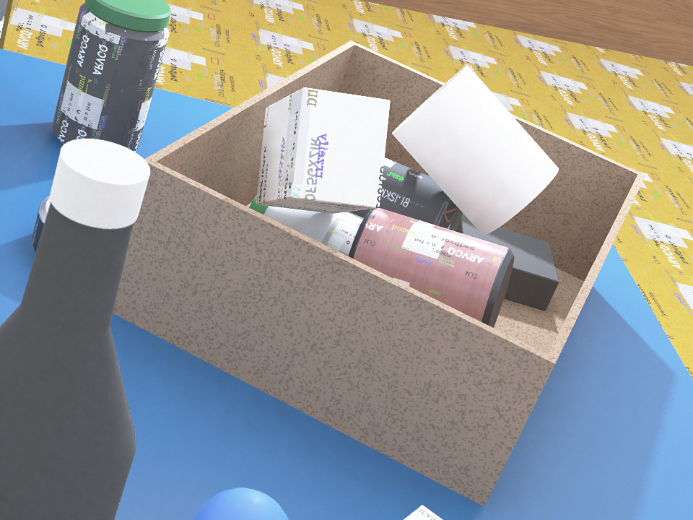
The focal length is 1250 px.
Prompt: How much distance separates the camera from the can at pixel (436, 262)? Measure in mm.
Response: 880 mm

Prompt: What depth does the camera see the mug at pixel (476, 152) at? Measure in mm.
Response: 962 mm

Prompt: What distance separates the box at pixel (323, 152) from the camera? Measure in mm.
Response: 857 mm

